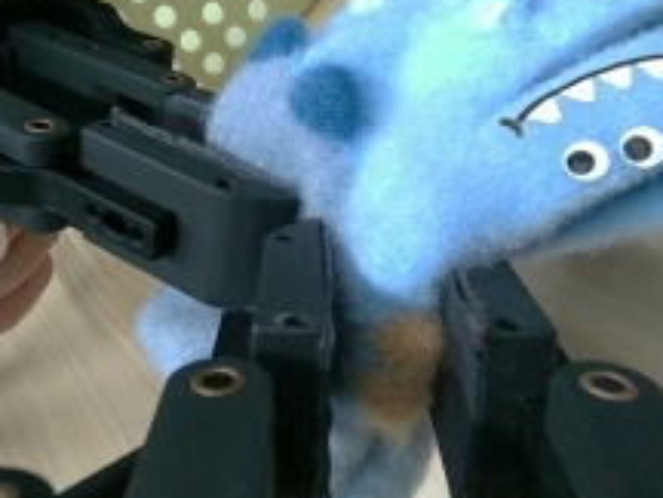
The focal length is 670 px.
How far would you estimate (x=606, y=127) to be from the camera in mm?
79

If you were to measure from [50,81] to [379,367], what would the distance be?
117mm

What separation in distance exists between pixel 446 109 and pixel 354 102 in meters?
0.014

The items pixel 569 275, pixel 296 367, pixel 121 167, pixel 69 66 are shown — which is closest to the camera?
pixel 296 367

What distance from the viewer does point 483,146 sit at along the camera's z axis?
8.6 cm

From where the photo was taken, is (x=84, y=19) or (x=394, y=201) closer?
(x=394, y=201)

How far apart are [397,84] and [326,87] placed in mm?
10

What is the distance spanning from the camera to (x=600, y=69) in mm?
81

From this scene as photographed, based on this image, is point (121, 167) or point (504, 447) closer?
point (504, 447)

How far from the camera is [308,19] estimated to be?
299 millimetres

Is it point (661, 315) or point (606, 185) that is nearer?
point (606, 185)

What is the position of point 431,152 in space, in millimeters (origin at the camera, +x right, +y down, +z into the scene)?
(13, -13, 89)

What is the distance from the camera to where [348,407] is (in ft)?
0.285

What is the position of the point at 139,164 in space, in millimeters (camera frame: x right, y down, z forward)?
(-34, -15, 117)

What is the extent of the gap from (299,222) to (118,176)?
43 millimetres

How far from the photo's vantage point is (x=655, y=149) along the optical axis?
7.7 cm

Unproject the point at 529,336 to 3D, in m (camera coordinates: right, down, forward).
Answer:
(0.020, 0.009, 0.069)

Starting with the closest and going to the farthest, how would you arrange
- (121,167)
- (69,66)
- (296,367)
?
(296,367)
(121,167)
(69,66)

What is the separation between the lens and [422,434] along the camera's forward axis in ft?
0.286

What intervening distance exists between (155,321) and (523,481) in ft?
0.284

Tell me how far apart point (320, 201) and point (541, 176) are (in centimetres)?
3.1

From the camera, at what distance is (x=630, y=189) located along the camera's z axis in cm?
8.4

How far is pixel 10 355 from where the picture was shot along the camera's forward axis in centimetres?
32.4
